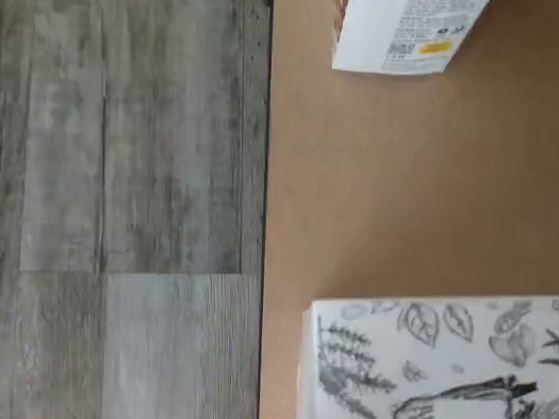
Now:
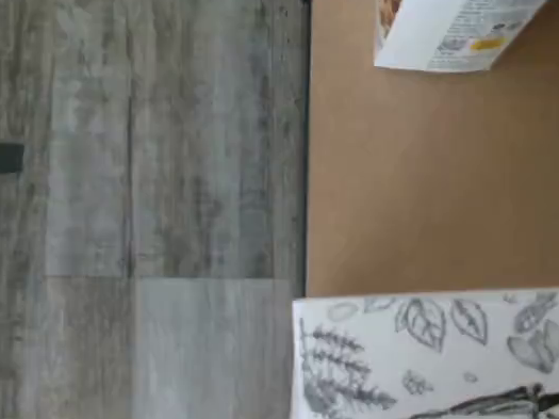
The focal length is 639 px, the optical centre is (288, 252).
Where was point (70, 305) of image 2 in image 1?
[44, 299]
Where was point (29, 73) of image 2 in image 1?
[8, 75]
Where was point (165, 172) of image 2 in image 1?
[137, 171]
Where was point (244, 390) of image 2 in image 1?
[211, 382]
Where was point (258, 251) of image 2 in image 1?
[227, 247]
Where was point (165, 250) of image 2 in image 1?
[137, 246]
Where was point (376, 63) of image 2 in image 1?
[334, 66]
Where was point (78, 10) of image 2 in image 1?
[55, 15]
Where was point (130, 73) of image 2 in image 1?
[105, 75]
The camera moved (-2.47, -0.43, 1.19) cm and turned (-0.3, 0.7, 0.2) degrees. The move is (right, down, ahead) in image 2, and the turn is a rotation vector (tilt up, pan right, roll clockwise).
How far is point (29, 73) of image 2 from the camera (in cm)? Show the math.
In image 1: (8, 75)
Lens distortion: small
With the camera's turn undone = (8, 75) rotated by (0.3, -0.7, -0.2) degrees = (-2, 71)
Disparity in x = -2 − 29 = -31 px
Pixels from centre = -2 − 288 = -290 px
Depth = (focal length × move right − pixels from centre × move ahead) ÷ disparity = (639 × (-2.47) − (-290) × 1.19) ÷ (-31) = (-1578.33 − (-345.1)) ÷ (-31) = -1233.23 ÷ (-31) = 39.8 cm
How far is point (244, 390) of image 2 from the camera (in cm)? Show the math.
In image 1: (211, 382)
Lens distortion: small
With the camera's turn undone = (211, 382) rotated by (0.3, -0.7, -0.2) degrees = (204, 379)
Disparity in x = 204 − 244 = -40 px
Pixels from centre = 204 − 288 = -84 px
Depth = (focal length × move right − pixels from centre × move ahead) ÷ disparity = (639 × (-2.47) − (-84) × 1.19) ÷ (-40) = (-1578.33 − (-99.96)) ÷ (-40) = -1478.37 ÷ (-40) = 37.0 cm
